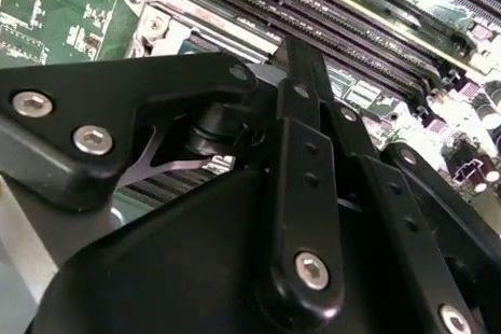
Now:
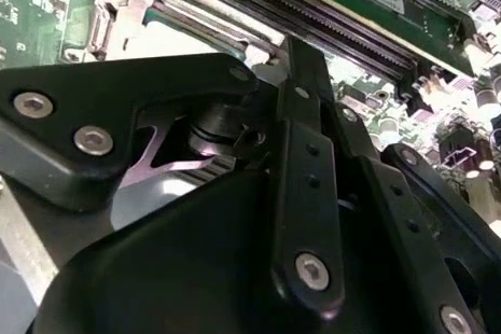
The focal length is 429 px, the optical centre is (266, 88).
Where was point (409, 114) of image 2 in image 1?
[425, 126]
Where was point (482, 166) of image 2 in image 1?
[488, 178]
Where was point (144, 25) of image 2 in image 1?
hidden
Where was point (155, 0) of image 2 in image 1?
[192, 33]
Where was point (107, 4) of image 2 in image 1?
[143, 39]
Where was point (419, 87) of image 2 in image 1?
[431, 100]
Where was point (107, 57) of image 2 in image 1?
hidden
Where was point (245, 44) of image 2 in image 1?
hidden
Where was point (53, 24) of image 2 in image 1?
hidden
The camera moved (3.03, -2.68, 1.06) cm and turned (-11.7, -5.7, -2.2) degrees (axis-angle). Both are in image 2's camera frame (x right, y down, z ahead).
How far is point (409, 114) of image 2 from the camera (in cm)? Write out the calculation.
Same point in image 1: (425, 126)
Lens distortion: small
With the camera's turn undone = (425, 126) rotated by (11.7, 5.7, 2.2) degrees = (476, 45)
Parallax in y = 45 - 114 = -69 px
Pixels from centre = 45 - 88 = -43 px
Depth = (focal length * move down - pixels from centre * move ahead) / parallax = (429 * (-2.68) - (-43) * 1.06) / (-69) = (-1149.72 - (-45.58)) / (-69) = -1104.14 / (-69) = 16.0 cm
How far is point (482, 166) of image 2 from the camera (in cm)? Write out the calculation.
Same point in image 1: (488, 178)
Lens distortion: small
With the camera's turn undone = (488, 178) rotated by (11.7, 5.7, 2.2) degrees = (537, 101)
Parallax in y = 101 - 166 = -65 px
Pixels from centre = 101 - 88 = 13 px
Depth = (focal length * move down - pixels from centre * move ahead) / parallax = (429 * (-2.68) - 13 * 1.06) / (-65) = (-1149.72 - 13.78) / (-65) = -1163.5 / (-65) = 17.9 cm
